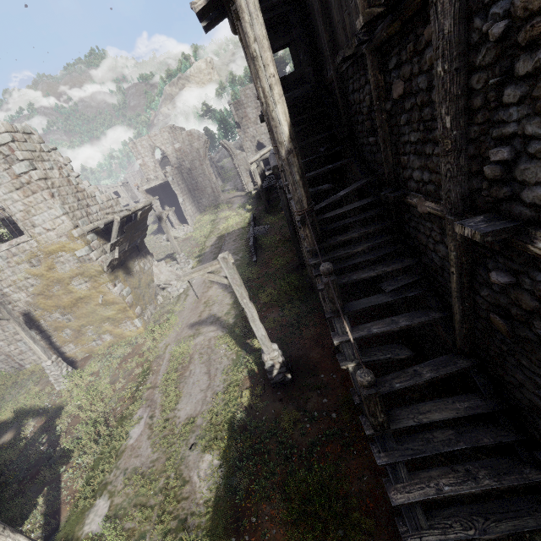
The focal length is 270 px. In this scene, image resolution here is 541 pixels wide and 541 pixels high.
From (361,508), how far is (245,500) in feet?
8.88

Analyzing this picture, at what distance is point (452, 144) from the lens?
3.55 meters

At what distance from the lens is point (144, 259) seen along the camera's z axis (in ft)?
61.2

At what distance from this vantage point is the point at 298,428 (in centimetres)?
757

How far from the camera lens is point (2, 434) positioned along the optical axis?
12.9 m

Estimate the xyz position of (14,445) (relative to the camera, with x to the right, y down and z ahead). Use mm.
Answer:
(-11152, 7650, 11797)

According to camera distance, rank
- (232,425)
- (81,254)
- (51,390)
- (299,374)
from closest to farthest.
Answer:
(232,425) < (299,374) < (81,254) < (51,390)

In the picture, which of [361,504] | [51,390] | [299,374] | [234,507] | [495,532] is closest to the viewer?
[495,532]

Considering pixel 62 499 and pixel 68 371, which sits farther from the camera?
pixel 68 371

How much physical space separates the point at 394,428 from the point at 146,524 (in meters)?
6.59

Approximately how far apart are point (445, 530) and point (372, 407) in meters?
1.99

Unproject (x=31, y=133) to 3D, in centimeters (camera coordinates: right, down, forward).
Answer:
(-1119, -640, 1267)

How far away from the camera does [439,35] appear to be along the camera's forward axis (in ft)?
10.5

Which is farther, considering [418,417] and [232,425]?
[232,425]

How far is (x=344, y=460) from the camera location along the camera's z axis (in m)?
6.45

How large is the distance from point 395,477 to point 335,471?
7.29 ft

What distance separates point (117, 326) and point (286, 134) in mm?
14350

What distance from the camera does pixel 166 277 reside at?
19.4m

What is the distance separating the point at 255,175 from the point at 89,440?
70.2ft

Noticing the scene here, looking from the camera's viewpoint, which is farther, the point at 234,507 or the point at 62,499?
the point at 62,499

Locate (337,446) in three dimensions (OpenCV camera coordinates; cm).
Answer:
(168, 440, 675)

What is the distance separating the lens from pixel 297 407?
8141 millimetres

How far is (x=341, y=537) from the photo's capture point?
16.7 feet
